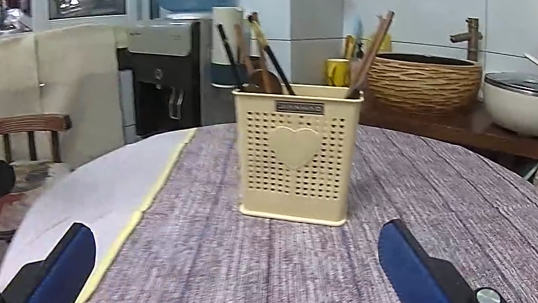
Carrying the woven basin at (x=419, y=84) to the yellow cup at (x=336, y=68) means a horizontal move to the left in the frame.
In this picture, the woven basin at (x=419, y=84) is positioned, with respect to the cream perforated utensil holder at (x=298, y=141), to the right.
the depth move for the cream perforated utensil holder at (x=298, y=141) to reach the woven basin at (x=419, y=84), relative to the camera, is farther
The vertical direction in the picture that takes the cream perforated utensil holder at (x=298, y=141) to the yellow cup at (x=336, y=68) is up.
the yellow cup at (x=336, y=68) is the destination; in depth from the camera, the cream perforated utensil holder at (x=298, y=141) goes farther
